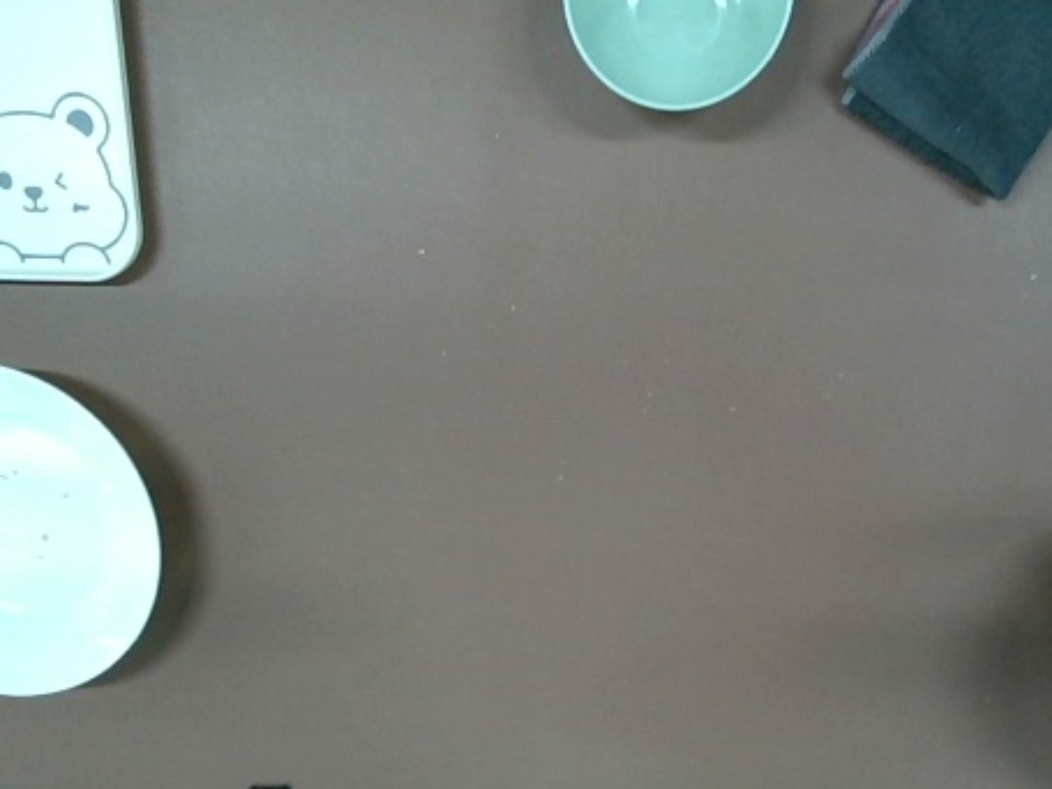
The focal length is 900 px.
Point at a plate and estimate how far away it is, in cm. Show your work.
Pixel: (21, 543)
Edge pixels: (20, 372), (20, 695)
Size in pixels = 695 − 372 = 323 px
Real size ≈ 21.9 cm
Depth = focal length × real size ÷ size in pixels = 900 × 21.9 ÷ 323 = 61.0 cm
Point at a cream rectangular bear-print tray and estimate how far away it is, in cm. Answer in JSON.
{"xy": [5, 116], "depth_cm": 54.1}
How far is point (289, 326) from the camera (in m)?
0.565
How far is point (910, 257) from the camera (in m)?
0.535
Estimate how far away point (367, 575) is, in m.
0.600
